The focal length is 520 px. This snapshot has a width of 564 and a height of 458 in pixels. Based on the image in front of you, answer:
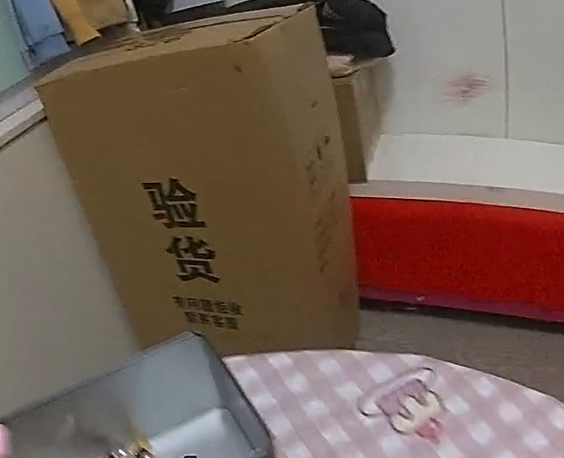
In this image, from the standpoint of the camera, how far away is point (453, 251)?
1.186m

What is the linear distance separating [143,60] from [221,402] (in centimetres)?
60.1

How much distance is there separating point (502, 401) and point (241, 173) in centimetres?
60.9

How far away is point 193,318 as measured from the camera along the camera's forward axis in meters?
1.062

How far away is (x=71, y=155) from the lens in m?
0.915

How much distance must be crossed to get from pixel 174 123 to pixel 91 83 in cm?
16.1

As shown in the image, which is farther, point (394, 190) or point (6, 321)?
point (394, 190)

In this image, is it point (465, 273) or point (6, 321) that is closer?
point (6, 321)

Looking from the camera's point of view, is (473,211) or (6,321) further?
(473,211)

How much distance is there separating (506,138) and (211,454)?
1.326 metres

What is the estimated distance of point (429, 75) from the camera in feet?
4.412

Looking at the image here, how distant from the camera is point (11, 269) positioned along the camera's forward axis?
82.5 cm

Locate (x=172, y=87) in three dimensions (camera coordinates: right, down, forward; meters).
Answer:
(-0.156, -0.221, 0.768)

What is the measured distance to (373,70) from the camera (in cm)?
138.2

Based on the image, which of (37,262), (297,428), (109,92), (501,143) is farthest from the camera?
(501,143)

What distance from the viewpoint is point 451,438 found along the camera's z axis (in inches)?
10.57

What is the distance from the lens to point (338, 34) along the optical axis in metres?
1.107

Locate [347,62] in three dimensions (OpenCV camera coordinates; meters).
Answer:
(0.160, -0.373, 1.122)

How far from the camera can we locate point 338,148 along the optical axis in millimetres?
1052

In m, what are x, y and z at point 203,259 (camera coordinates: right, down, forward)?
(-0.146, 0.057, 0.963)

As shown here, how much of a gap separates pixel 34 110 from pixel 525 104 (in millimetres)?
1202

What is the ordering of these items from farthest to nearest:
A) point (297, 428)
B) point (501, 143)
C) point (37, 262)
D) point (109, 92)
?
point (501, 143), point (37, 262), point (109, 92), point (297, 428)

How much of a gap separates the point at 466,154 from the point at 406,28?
35.8 cm
